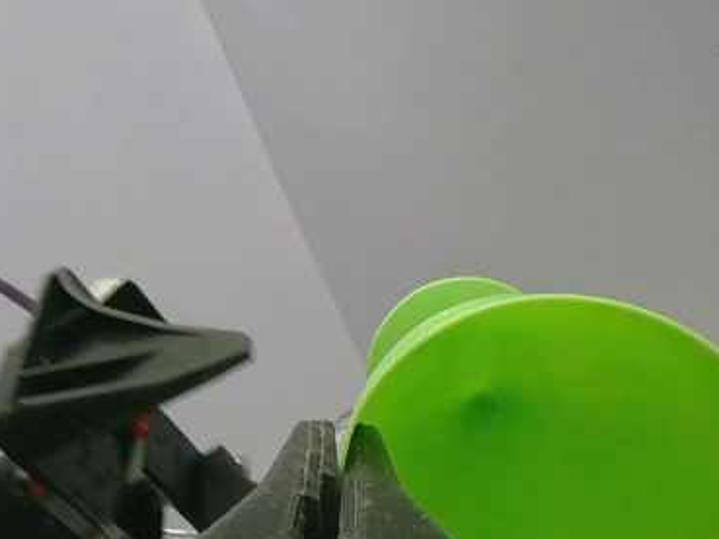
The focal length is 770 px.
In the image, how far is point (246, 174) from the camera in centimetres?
97.8

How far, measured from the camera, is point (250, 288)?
946 mm

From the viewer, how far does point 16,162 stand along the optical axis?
803 millimetres

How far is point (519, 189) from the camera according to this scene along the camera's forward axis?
757mm

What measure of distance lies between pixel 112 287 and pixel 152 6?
65.8 cm

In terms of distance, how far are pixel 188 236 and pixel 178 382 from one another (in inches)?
27.19

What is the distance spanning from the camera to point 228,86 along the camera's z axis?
0.99 meters

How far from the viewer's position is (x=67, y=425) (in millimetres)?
236

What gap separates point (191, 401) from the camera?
0.87 m

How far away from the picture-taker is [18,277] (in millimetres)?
779

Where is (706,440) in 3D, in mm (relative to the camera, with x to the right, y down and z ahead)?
(70, 35, 150)

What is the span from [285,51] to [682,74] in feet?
1.56

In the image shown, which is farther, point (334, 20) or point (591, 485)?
point (334, 20)

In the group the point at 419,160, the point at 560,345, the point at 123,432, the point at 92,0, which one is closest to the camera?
the point at 560,345

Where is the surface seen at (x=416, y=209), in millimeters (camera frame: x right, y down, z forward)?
(63, -66, 862)

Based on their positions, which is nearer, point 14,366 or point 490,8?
point 14,366

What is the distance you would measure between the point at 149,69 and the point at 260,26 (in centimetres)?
14.0

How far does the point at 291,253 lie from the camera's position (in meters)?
1.00

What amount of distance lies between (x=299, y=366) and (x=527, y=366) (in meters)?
0.81

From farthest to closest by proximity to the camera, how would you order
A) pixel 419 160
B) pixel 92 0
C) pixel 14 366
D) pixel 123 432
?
pixel 92 0, pixel 419 160, pixel 123 432, pixel 14 366

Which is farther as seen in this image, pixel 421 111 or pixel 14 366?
pixel 421 111

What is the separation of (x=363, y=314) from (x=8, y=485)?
2.354ft

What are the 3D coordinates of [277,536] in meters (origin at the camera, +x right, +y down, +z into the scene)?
(-0.010, 0.031, 0.087)
